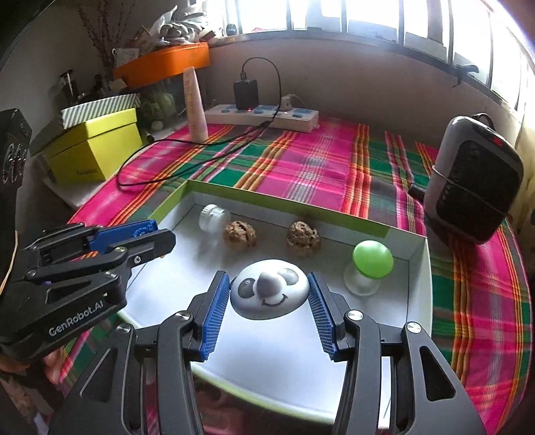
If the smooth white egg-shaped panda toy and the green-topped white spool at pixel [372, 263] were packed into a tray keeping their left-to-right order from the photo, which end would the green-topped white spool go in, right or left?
right
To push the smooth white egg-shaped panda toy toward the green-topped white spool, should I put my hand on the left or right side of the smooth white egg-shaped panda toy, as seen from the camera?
left
